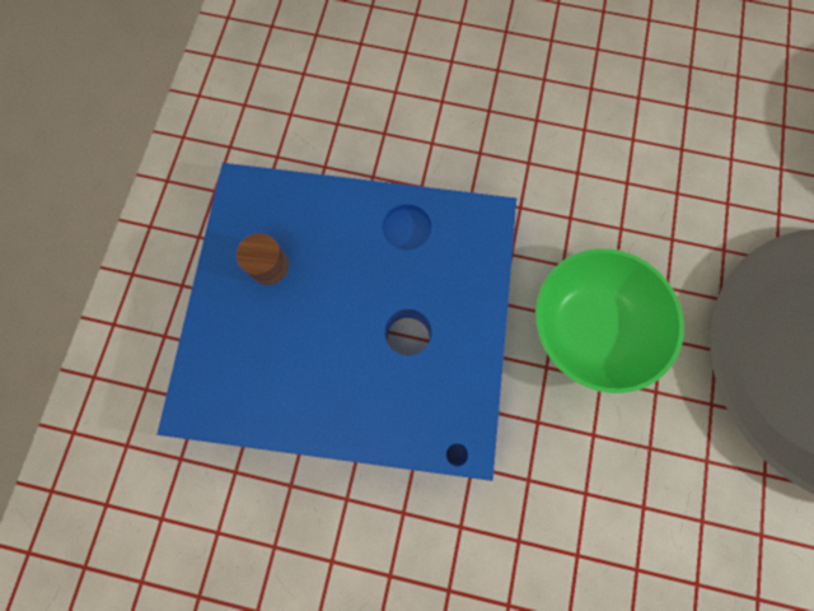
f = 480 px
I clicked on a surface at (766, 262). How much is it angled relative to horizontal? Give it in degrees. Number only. 33
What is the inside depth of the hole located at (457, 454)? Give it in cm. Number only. 2.4
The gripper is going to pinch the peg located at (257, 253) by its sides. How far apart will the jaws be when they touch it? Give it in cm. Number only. 2.7
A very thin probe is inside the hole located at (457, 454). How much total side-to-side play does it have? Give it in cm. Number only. 1.4
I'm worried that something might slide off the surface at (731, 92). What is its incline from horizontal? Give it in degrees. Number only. 0
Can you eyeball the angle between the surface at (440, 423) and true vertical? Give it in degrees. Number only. 90
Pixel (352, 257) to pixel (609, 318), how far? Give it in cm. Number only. 19.1
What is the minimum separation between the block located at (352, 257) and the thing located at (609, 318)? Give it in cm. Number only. 1.9
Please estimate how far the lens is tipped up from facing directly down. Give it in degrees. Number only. 13
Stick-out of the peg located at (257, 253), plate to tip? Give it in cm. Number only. 2.6
